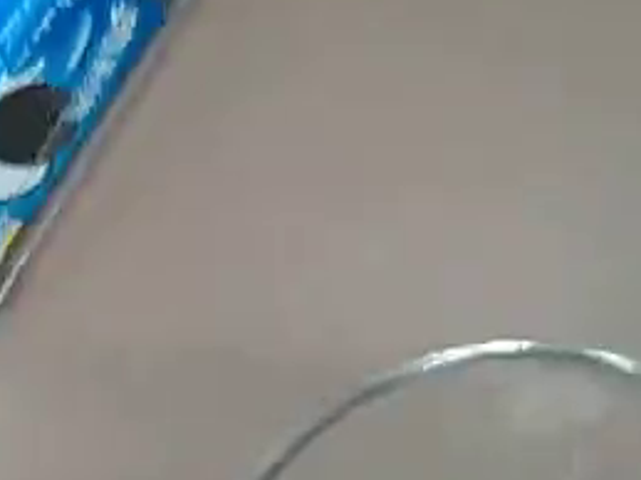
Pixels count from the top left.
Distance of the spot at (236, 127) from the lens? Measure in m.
0.463 m
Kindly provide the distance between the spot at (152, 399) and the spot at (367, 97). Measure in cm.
18.0 cm
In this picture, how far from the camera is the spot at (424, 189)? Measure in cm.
40.7 cm
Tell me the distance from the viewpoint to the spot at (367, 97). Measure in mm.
427 mm
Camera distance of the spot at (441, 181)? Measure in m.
0.404 m
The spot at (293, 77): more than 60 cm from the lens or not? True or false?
false
